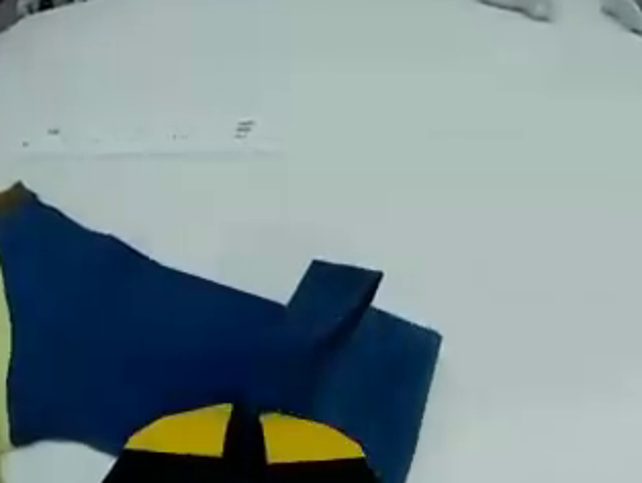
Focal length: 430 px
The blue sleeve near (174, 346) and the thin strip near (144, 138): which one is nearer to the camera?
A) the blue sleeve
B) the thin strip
A)
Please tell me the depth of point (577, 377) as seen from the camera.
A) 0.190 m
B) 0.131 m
A)
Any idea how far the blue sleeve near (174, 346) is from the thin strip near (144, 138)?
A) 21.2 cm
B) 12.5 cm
A)
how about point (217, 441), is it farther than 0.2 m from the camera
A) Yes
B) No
B)
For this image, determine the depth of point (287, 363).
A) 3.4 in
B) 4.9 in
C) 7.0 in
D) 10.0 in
B)
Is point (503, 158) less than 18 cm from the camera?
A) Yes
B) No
B)
